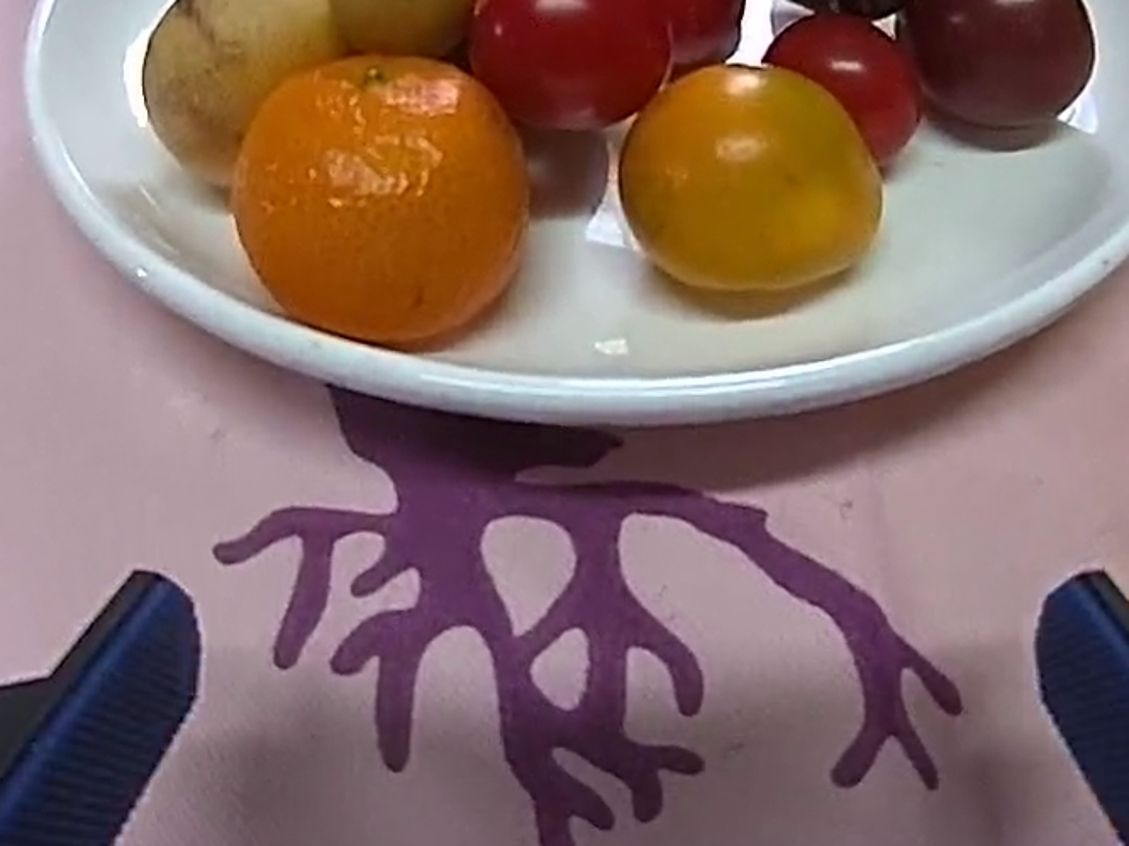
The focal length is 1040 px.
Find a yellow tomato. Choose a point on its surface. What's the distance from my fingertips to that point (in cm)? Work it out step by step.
Where the fingertips would meet: pixel (612, 551), depth ≈ 13.1 cm
Yellow tomato: pixel (750, 180), depth ≈ 15.5 cm
Forward = object depth − fingertip depth = 15.5 − 13.1 = 2.4 cm
Right of the fingertips ≈ 2.1 cm
Down from the fingertips ≈ -5.0 cm
Distance = √(forward² + right² + down²) = √(2.4² + 2.1² + (-5.0)²) = 5.9 cm
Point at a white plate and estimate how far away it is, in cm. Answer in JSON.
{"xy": [995, 241], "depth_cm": 18.3}
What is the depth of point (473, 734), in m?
0.136
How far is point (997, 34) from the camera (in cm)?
18.3
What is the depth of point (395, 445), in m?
0.166
